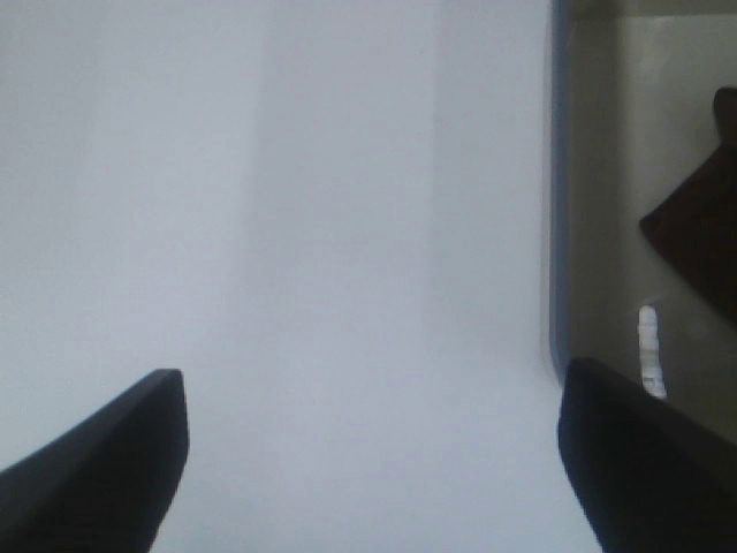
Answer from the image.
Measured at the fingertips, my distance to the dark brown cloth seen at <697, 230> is 41.0 cm.
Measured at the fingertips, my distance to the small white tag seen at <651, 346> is 37.6 cm.
